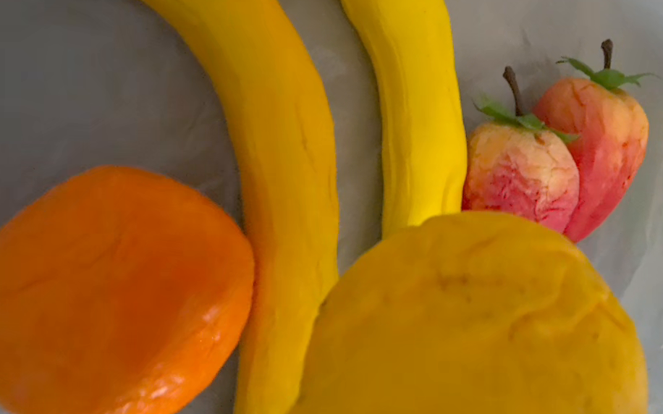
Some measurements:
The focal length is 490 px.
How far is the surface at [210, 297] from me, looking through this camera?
129 mm
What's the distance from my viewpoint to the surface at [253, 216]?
146 mm
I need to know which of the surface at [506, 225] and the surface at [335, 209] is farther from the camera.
the surface at [335, 209]
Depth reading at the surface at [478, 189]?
168 mm
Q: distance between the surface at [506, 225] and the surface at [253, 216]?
82 mm
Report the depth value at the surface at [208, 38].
138 mm
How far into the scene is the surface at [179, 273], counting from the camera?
125 mm
